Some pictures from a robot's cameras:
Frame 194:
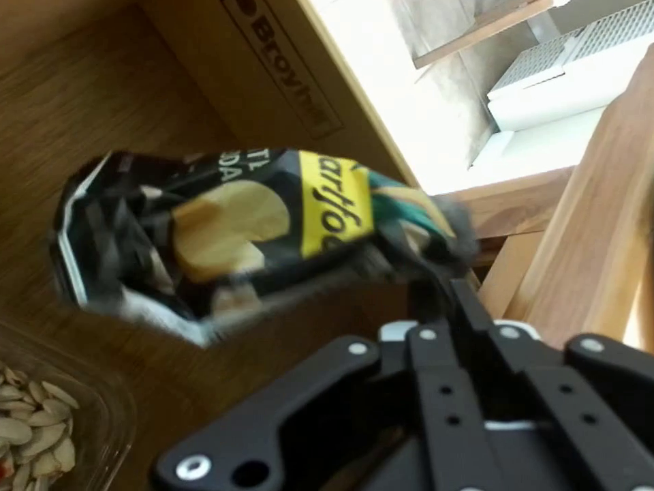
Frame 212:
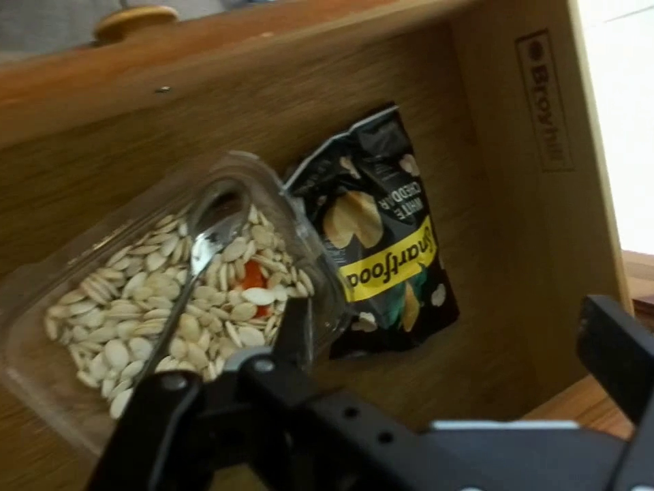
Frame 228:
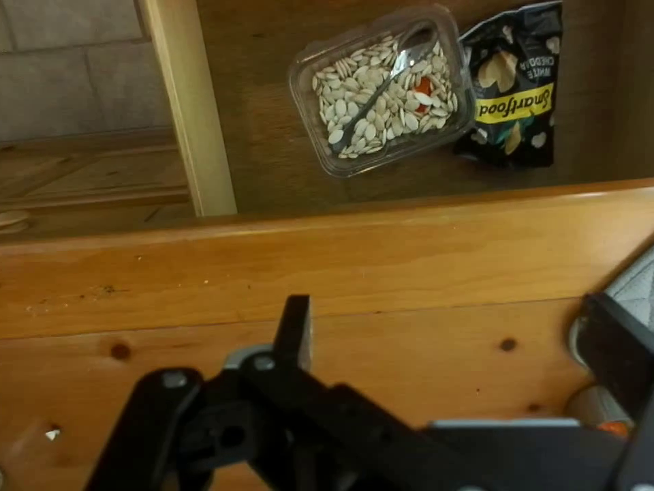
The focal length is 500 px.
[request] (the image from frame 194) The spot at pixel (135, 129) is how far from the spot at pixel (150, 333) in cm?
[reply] roughly 12.6 centimetres
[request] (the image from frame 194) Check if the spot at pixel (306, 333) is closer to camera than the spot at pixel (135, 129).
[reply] no
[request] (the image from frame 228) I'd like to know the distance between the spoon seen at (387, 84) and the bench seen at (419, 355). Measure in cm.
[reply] roughly 29.5 centimetres
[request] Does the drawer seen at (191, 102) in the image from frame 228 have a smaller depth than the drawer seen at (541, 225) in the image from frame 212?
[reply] no
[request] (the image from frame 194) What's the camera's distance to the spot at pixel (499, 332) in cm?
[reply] roughly 12.6 centimetres
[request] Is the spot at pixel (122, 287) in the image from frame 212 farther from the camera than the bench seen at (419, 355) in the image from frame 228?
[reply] no
